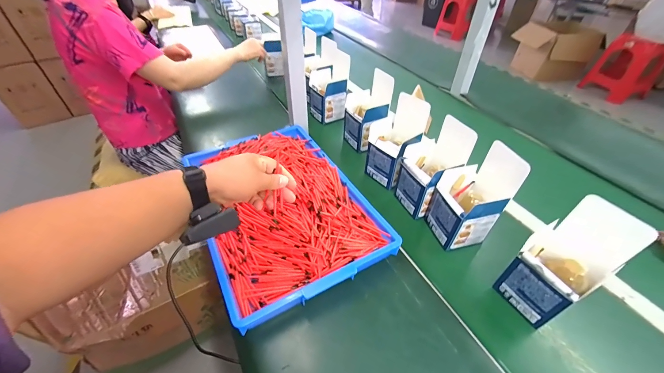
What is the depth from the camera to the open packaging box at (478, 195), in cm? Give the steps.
Opposite edges: (506, 145), (439, 242)
Physical size across the line of sight ≈ 20.7 cm
Size in the image = sqrt((506 - 439)^2 + (242 - 145)^2) = 118 px
Focal length ≈ 280 px
Depth = focal length * physical size / size in the image = 280 * 20.7 / 118 = 49.1 cm
